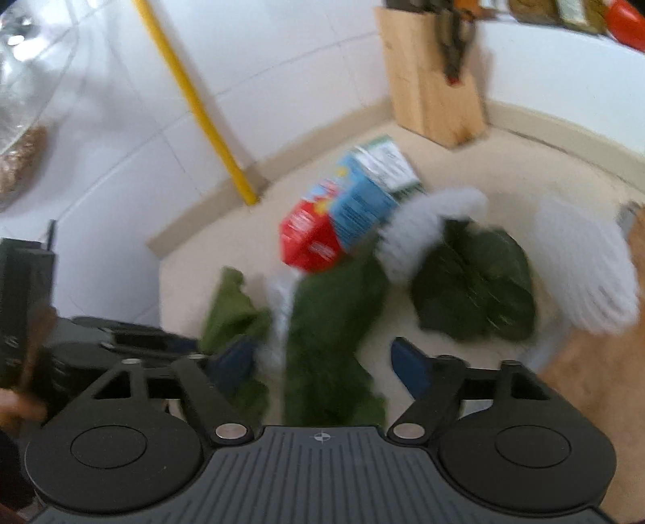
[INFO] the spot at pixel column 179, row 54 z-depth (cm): 31
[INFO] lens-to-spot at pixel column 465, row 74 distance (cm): 30
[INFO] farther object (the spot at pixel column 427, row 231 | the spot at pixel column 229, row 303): spot at pixel column 229, row 303
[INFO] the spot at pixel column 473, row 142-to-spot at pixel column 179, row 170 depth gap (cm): 6
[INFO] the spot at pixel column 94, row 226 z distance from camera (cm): 39
